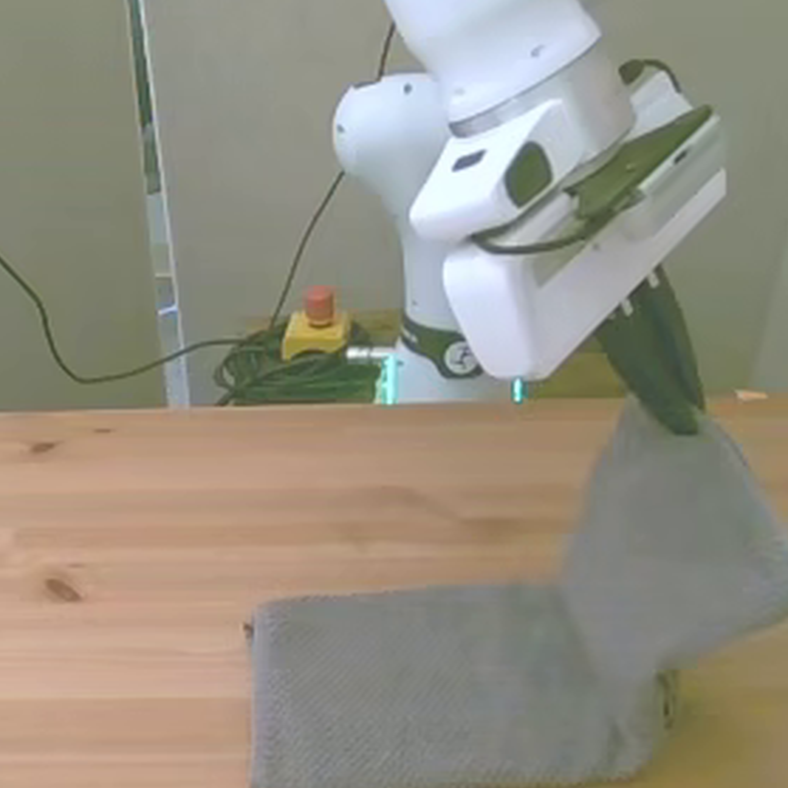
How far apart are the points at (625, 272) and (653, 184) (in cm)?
5.4
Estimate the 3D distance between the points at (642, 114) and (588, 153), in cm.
7.8
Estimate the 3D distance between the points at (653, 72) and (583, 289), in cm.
14.9
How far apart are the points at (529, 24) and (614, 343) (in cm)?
17.9
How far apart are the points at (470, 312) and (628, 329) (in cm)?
10.1
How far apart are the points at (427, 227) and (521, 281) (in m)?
0.055
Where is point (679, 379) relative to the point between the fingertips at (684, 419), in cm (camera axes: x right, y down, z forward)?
-1.0, -2.1, -2.1
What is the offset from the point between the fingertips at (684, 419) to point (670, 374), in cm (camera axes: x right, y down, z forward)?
-1.7, -2.4, -2.5
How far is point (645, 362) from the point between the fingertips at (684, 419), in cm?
5.6
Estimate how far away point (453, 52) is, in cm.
54.0
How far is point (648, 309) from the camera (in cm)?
61.8
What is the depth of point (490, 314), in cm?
55.6
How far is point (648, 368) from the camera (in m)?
0.620
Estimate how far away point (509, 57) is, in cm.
53.3
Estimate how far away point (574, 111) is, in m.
0.540
